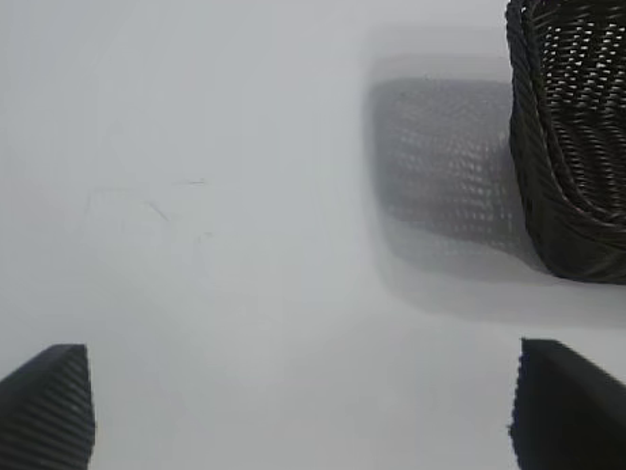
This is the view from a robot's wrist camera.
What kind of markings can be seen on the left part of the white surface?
There are a few faint, thin scratch-like lines.

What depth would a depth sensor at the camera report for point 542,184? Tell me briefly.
372 mm.

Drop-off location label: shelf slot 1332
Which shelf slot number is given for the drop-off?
The drop-off is shelf slot 1332.

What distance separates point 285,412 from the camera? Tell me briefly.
Approximately 367 mm.

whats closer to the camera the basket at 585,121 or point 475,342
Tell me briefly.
Point 475,342, by the look of it.

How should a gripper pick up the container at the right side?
Grip it gently by its rim and keep it level while lifting.

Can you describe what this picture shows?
A dark woven basket sits at the right edge of a mostly empty white surface, with two dark gripper fingers visible in the bottom corners.

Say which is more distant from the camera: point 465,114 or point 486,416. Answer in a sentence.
That's point 465,114.

